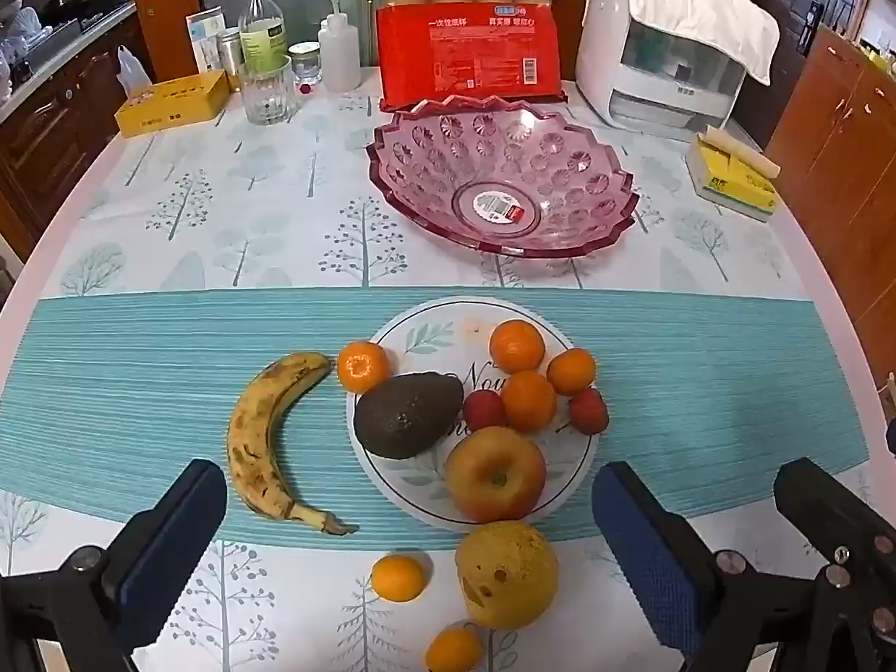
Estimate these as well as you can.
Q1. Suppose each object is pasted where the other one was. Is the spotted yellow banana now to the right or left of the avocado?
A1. right

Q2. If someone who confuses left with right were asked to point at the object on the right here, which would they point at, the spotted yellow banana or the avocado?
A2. the spotted yellow banana

